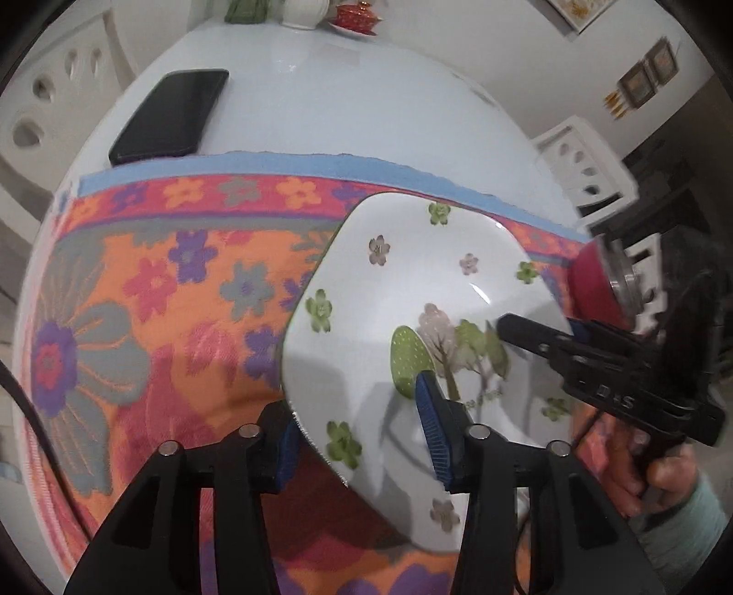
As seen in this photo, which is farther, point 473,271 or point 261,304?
point 473,271

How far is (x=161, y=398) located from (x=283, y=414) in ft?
0.203

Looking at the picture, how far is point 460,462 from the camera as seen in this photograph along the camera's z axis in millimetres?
66

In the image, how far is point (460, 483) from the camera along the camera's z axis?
2.46 inches

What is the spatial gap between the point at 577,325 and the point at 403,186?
0.572 feet

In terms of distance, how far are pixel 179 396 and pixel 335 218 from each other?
13.0cm

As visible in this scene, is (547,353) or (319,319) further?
(547,353)

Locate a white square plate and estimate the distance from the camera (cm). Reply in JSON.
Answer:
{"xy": [412, 284], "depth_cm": 15.7}

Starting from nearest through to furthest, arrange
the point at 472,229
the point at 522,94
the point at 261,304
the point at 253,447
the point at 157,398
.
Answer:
the point at 253,447
the point at 157,398
the point at 261,304
the point at 472,229
the point at 522,94

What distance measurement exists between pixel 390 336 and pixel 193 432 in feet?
0.347

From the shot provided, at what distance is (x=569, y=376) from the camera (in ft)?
0.366

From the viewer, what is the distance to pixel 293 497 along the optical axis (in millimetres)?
100

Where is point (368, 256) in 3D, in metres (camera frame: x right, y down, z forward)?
(0.002, -0.025, 0.139)

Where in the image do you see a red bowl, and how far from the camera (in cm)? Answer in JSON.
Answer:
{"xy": [591, 284], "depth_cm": 21.8}

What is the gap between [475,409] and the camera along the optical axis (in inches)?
5.79

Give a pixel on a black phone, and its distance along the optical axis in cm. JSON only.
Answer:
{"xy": [171, 116], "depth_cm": 15.1}

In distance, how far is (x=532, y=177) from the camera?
0.383 meters

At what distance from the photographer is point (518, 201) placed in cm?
30.4

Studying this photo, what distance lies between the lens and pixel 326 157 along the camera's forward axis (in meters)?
0.186

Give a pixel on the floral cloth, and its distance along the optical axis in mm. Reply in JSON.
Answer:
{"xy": [160, 293], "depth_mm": 110}

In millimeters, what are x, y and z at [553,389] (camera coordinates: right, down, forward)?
(135, 59, 161)
